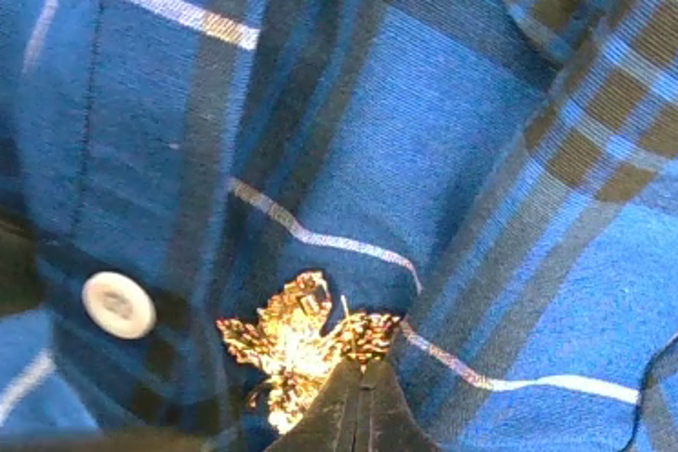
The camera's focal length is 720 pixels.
Viewing this image upside down (turned, not mirrored), which side of the brooch is the white button at pixel (121, 301) on, left or right? right
If someone pokes the left side of the white button at pixel (121, 301) from the camera's perspective, does it slide farther or closer with respect to the brooch? closer
